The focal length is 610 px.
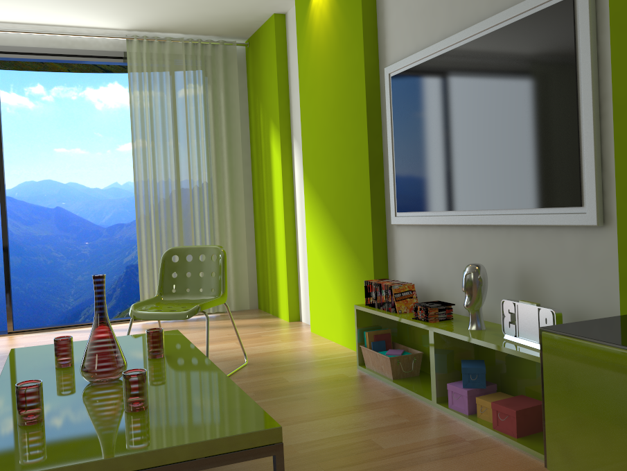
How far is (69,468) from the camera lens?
4.99ft

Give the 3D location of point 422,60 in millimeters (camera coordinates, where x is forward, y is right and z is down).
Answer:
(3282, 586, -936)

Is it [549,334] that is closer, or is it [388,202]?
[549,334]

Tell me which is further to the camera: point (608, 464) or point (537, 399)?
point (537, 399)

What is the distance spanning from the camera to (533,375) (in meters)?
2.64

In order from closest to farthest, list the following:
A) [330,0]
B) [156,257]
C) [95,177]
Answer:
[330,0] < [156,257] < [95,177]

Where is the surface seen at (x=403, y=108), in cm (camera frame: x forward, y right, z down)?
(348, 51, -72)

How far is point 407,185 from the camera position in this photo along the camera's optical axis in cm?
350

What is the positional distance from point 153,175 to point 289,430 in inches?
137

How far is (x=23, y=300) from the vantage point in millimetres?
10919

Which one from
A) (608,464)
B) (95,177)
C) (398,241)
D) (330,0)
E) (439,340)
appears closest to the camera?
(608,464)

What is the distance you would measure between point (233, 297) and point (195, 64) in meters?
2.22

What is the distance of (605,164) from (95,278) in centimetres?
193

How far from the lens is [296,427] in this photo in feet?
8.89

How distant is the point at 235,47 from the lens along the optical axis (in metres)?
5.82

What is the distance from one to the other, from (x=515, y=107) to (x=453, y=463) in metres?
1.47

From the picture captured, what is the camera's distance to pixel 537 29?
2.49 m

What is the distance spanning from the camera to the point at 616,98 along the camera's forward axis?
2079 millimetres

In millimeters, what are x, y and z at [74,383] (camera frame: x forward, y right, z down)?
(2282, -888, 550)

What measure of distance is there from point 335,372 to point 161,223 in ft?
8.85

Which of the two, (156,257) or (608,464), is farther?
(156,257)

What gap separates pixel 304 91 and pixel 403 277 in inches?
69.8

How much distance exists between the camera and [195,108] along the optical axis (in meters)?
5.70
